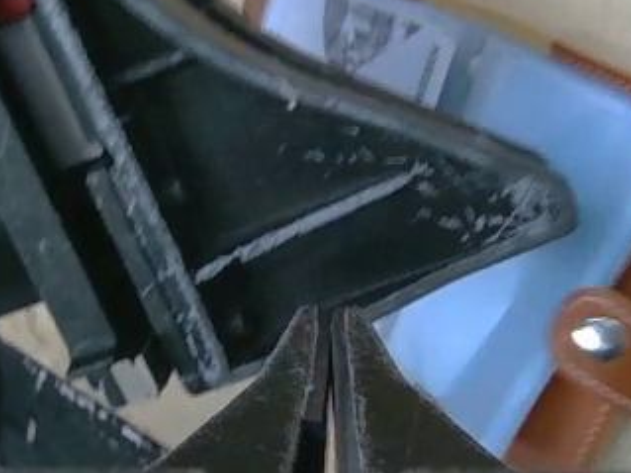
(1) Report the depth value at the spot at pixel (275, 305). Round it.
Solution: About 0.18 metres
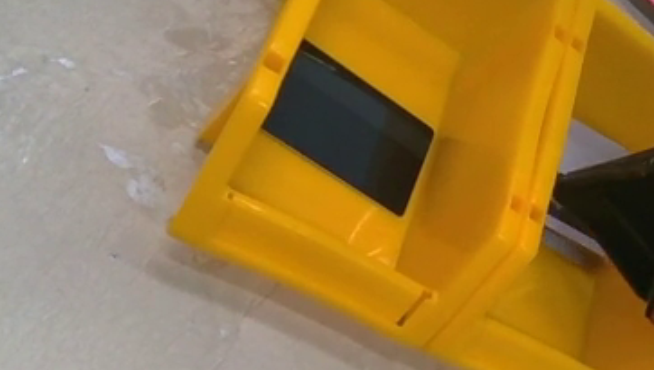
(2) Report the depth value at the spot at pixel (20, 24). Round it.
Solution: About 0.32 metres
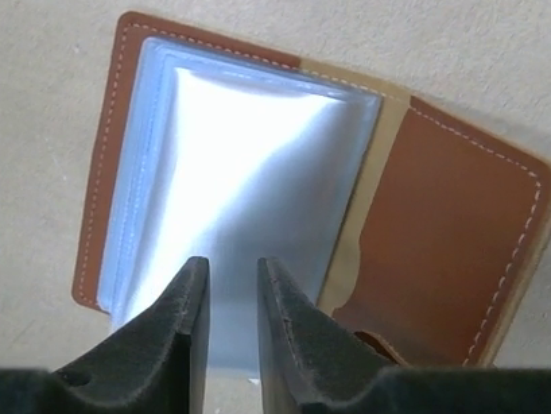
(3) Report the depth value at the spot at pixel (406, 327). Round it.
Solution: About 0.18 metres
